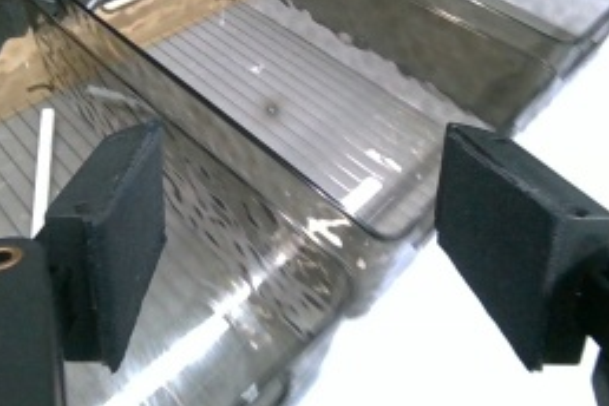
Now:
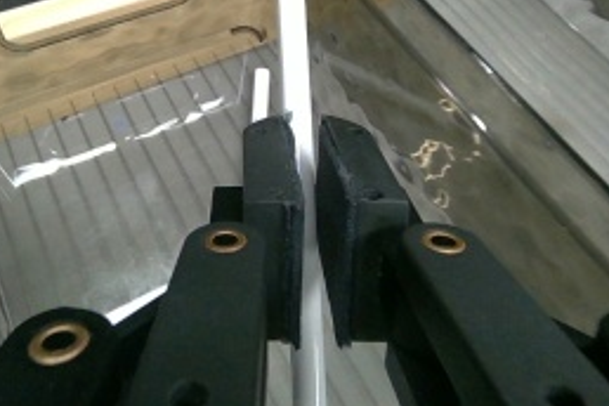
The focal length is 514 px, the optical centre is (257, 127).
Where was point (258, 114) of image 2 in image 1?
[49, 142]
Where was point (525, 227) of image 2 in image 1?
[188, 153]
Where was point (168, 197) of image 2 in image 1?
out of view
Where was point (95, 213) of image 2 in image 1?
out of view
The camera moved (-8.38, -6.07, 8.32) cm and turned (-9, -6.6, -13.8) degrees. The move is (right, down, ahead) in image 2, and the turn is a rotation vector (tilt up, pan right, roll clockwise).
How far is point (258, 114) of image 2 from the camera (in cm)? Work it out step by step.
Match in image 1: (49, 142)
Lens distortion: small
With the camera's turn undone = (49, 142) rotated by (9, 6.6, 13.8) degrees = (124, 20)
Parallax in x = 124 − 258 = -134 px
Pixels from centre = 124 − 257 = -133 px
Depth = (focal length × move right − pixels from centre × move ahead) ÷ parallax = (514 × (-8.38) − (-133) × 8.32) ÷ (-134) = (-4307.32 − (-1106.56)) ÷ (-134) = -3200.76 ÷ (-134) = 23.9 cm
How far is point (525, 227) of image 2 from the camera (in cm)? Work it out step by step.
Match in image 1: (188, 153)
Lens distortion: small
With the camera's turn undone = (188, 153) rotated by (9, 6.6, 13.8) degrees = (252, 63)
Parallax in x = 252 − 525 = -273 px
Pixels from centre = 252 − 257 = -5 px
Depth = (focal length × move right − pixels from centre × move ahead) ÷ parallax = (514 × (-8.38) − (-5) × 8.32) ÷ (-273) = (-4307.32 − (-41.6)) ÷ (-273) = -4265.72 ÷ (-273) = 15.6 cm
